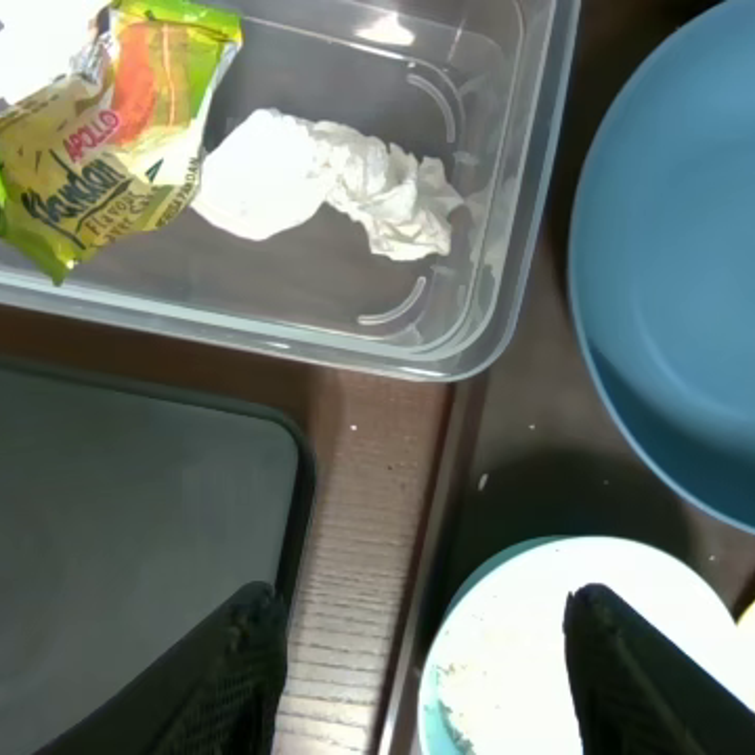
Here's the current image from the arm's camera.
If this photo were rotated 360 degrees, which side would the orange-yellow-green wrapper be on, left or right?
left

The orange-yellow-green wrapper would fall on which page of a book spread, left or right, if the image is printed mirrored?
right

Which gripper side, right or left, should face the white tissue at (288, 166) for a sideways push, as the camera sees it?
left

